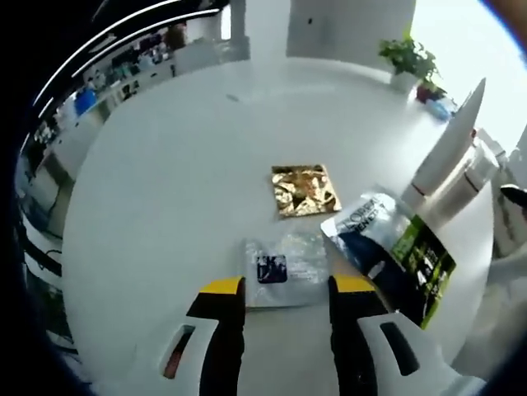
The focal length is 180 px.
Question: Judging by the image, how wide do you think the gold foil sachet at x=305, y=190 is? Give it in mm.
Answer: 65 millimeters

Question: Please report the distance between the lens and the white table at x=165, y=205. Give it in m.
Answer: 0.162 meters

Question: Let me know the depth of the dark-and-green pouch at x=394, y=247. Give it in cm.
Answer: 14.1 centimeters

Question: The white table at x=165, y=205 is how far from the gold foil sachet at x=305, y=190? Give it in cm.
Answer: 15.5 centimeters

